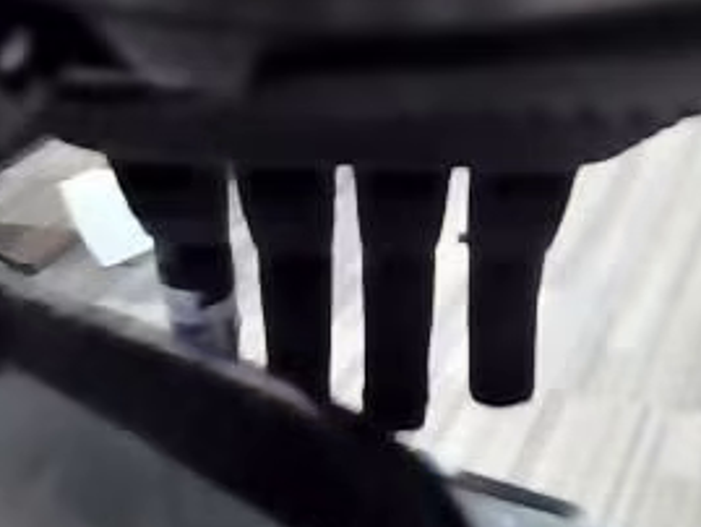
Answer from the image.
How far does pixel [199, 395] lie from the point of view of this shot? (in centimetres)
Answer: Pixel [199, 395] sits about 7.3 centimetres away.
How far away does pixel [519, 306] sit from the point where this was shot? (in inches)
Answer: Around 5.8 inches.
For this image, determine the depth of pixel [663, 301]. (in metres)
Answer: The depth is 0.959 metres.
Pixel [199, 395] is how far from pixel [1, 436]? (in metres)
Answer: They're about 0.023 metres apart.
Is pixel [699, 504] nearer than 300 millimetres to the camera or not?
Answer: No.
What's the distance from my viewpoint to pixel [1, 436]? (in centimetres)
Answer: It's 7.9 centimetres away.
